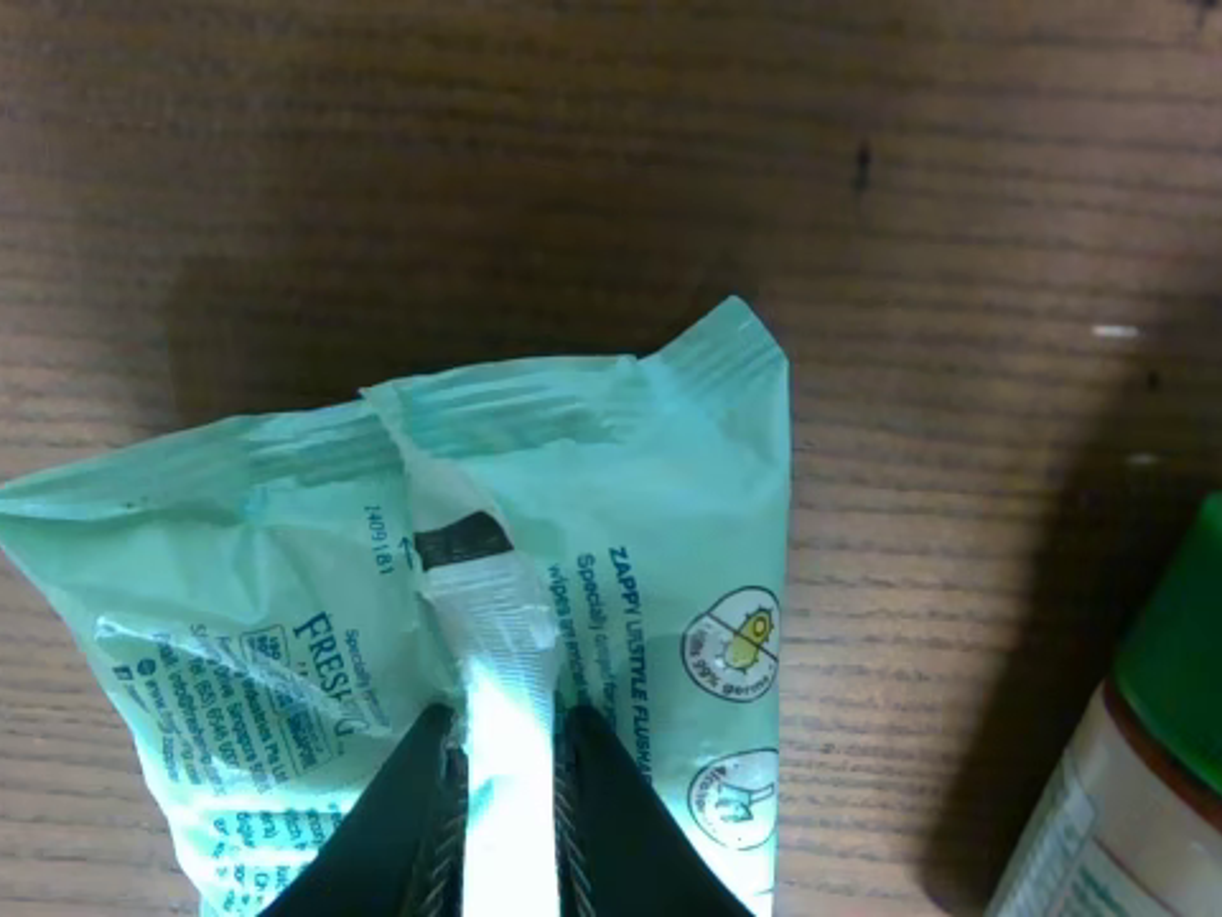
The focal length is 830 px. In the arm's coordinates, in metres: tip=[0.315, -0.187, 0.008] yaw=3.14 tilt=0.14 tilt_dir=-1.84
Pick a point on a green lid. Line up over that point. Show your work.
Green lid: pixel (1215, 650)
Going straight down, the gripper lands at: (491, 752)
Error right in the picture ≈ 0.071 m
Error up in the picture ≈ 0.019 m
Picture right, in the arm's axes = (cos(yaw), sin(yaw)) = (cos(3.14), sin(3.14)) = (-1.000, 0.002)
Picture up, in the arm's axes = (-sin(yaw), cos(yaw)) = (-0.002, -1.000)
Move = error right * picture right + error up * picture up = 0.071 * (-1.000, 0.002) + 0.019 * (-0.002, -1.000) = (-0.071, -0.019) m
New position = tip + move = (0.315, -0.187) + (-0.071, -0.019) = (0.244, -0.206) m
Length of the move = sqrt((-0.071)^2 + (-0.019)^2) = 0.073 m
Lined up before moving (within 0.02 m)? 0.073 >= 0.02, so no
